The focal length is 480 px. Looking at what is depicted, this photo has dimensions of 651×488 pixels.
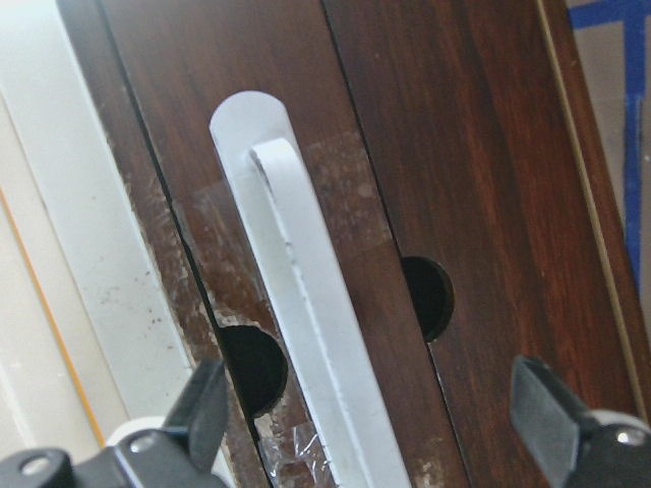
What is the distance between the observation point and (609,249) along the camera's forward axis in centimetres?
22.5

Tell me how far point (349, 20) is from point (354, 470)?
7.02 inches

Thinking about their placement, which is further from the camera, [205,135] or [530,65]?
[530,65]

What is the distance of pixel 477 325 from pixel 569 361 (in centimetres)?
5.2

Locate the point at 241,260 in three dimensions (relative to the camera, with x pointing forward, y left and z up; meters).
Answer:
(0.181, 0.035, -0.007)

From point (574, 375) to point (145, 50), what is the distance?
23.0cm

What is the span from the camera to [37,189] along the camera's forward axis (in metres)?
0.168

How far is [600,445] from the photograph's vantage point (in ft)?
0.303

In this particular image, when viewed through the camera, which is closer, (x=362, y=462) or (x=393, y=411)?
(x=362, y=462)

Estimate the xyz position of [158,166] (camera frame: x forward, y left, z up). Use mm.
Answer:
(173, 64, 28)

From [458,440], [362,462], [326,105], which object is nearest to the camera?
[362,462]

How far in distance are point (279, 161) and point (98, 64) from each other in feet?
0.252

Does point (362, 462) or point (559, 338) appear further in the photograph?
point (559, 338)

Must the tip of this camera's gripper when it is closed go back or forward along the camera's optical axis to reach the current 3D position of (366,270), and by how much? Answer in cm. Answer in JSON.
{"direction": "forward", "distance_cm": 3.5}

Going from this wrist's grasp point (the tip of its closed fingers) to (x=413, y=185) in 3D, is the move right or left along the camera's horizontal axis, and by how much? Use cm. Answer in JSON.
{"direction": "right", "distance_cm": 2.2}

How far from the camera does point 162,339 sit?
0.591 ft

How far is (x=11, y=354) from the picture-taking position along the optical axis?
0.170m

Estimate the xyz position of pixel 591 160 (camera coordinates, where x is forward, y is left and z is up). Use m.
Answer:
(0.221, -0.120, 0.038)

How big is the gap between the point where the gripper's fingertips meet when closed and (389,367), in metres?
0.043

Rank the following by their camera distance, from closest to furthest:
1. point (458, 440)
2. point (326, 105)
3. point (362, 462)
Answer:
point (362, 462) < point (326, 105) < point (458, 440)

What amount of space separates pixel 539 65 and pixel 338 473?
0.639 feet

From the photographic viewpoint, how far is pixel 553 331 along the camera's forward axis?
220 mm

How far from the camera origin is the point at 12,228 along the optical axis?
0.549 ft

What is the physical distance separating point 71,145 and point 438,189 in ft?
0.468

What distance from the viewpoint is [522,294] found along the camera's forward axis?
0.706ft

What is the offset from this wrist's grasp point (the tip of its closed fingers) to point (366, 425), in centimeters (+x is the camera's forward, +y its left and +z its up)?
(0.1, 0.0, -2.3)

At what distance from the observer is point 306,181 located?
152 millimetres
